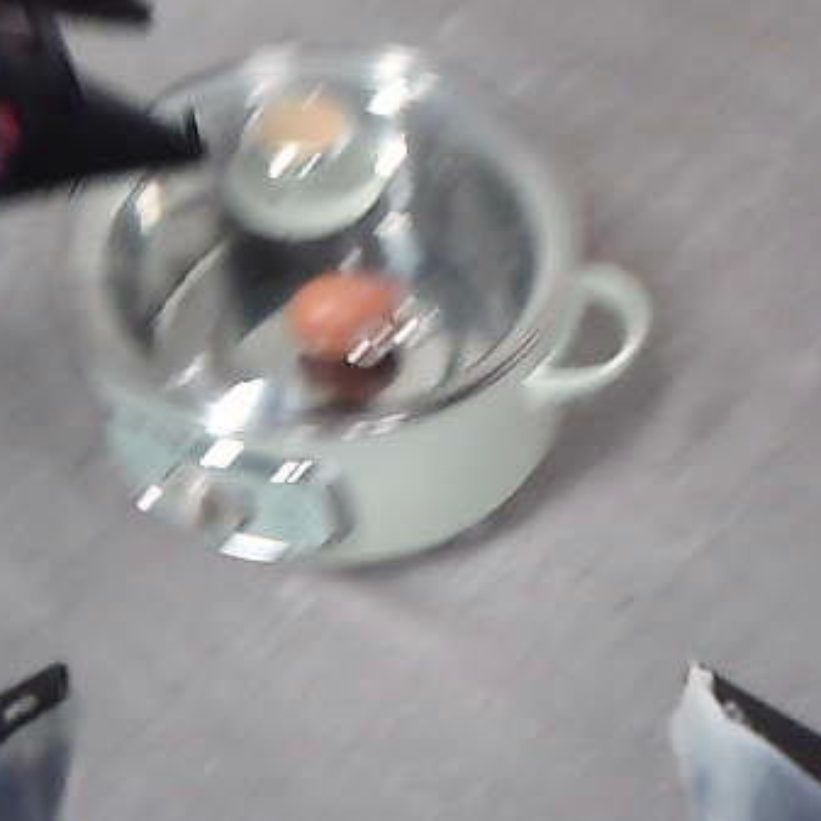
### At which pixel can you see the pot, and how far away, in m? Format: JSON
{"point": [386, 486], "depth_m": 0.476}

### Point to the reddish-brown egg, then give the depth in m. Format: JSON
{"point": [349, 310], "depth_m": 0.540}

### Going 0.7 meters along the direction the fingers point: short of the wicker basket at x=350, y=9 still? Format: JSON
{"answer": null}

